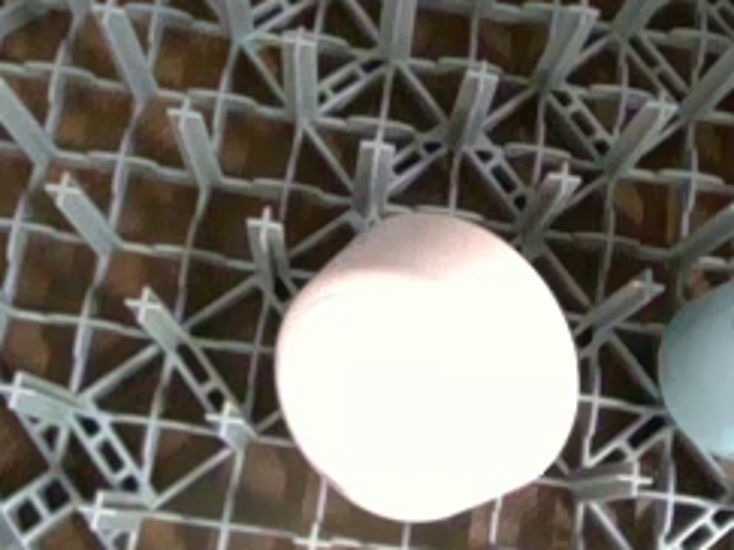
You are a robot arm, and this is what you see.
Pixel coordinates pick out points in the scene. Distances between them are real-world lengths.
Prompt: How far is pixel 690,370 to pixel 22,58? Tell me briefly.
Response: The Euclidean distance from pixel 690,370 to pixel 22,58 measures 340 millimeters.

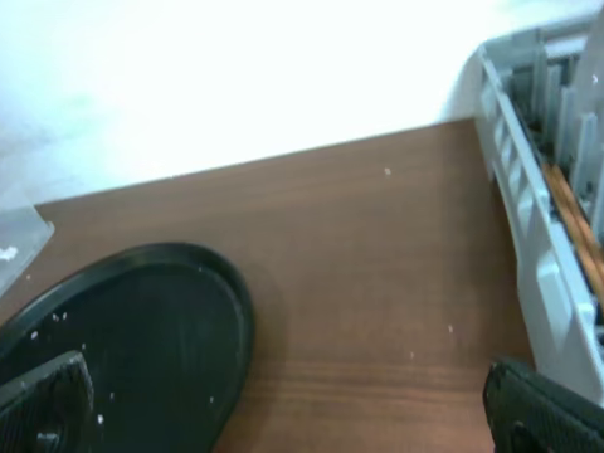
Prompt: How far is pixel 35,200 to pixel 574,147? Tell me briefly.
Response: The Euclidean distance from pixel 35,200 to pixel 574,147 measures 933 millimeters.

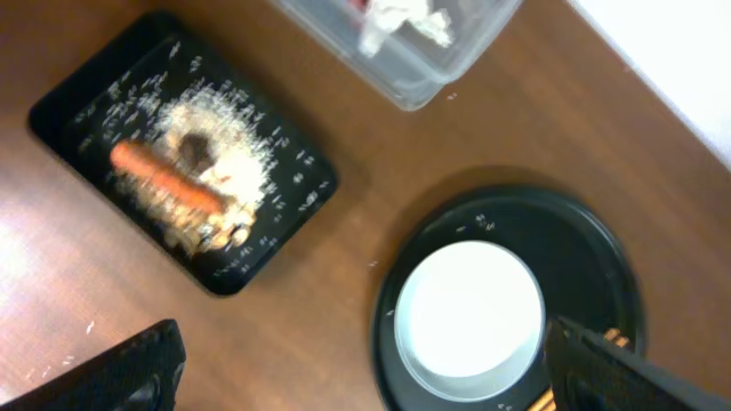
Prompt: How far is pixel 111,301 to pixel 505,222? Tell me briefly.
Response: The Euclidean distance from pixel 111,301 to pixel 505,222 measures 463 millimeters.

